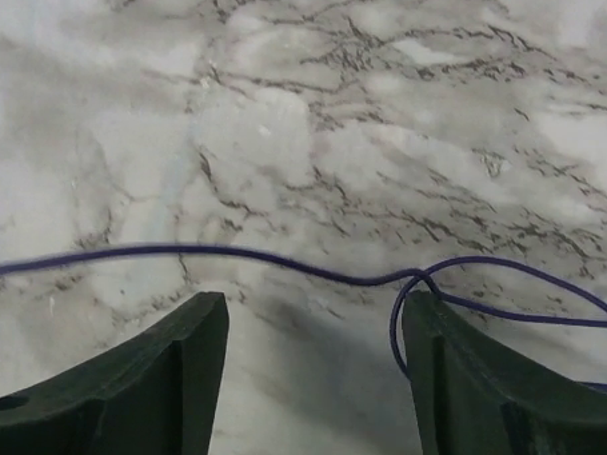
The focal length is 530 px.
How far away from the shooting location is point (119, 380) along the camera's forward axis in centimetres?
8.5

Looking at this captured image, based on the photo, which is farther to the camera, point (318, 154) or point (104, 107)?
point (104, 107)

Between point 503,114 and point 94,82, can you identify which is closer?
point 503,114

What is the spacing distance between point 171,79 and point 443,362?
5.22 inches

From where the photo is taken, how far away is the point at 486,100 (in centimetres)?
14.8

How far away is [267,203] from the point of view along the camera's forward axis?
17.0 cm

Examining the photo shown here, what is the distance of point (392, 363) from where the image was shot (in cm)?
16.0

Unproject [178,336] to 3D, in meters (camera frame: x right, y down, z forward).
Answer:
(-0.025, 0.022, 0.107)

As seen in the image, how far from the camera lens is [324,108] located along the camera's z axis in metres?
0.16

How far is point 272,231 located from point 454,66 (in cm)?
7.5

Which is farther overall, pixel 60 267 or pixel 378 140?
pixel 60 267

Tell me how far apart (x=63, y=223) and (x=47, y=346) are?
0.05 meters

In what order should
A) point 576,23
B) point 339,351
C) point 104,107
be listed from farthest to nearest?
point 104,107, point 339,351, point 576,23

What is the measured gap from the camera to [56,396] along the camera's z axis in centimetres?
7.8

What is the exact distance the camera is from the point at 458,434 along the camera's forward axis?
8.1 cm

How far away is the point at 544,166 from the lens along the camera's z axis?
0.14 metres

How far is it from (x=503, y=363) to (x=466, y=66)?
9.5 cm

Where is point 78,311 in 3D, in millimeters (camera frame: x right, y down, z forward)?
(-82, 31, 195)

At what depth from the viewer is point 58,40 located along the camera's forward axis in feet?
0.63

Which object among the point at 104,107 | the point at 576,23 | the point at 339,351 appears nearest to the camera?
the point at 576,23

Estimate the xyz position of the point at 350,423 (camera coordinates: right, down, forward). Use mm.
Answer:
(15, 63, 165)

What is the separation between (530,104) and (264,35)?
8.4 cm

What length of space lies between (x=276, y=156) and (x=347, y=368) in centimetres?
7.1
